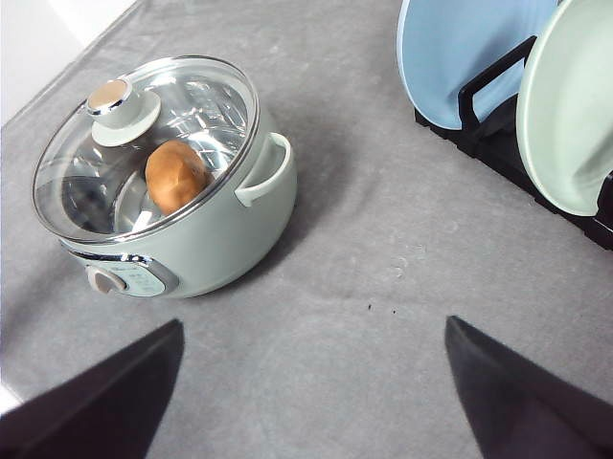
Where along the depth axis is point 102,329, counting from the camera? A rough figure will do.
49 centimetres.
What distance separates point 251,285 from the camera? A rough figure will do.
47 centimetres.
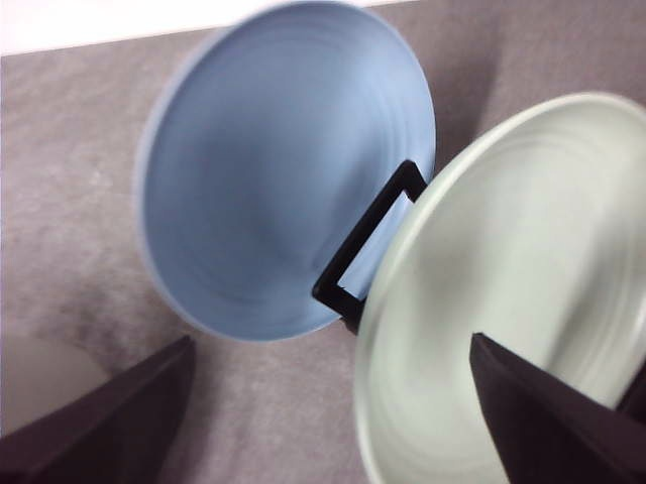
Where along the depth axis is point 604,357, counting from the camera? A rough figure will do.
24 centimetres.
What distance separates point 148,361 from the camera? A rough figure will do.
11 centimetres.
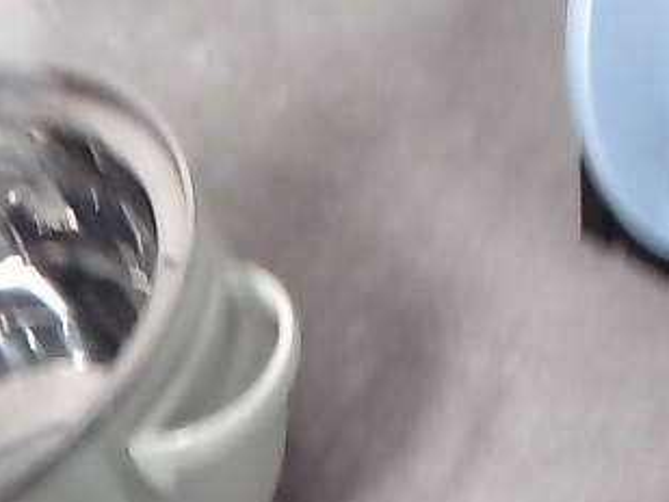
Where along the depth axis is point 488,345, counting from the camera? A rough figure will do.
43 centimetres.
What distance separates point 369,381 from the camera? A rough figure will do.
43 centimetres.
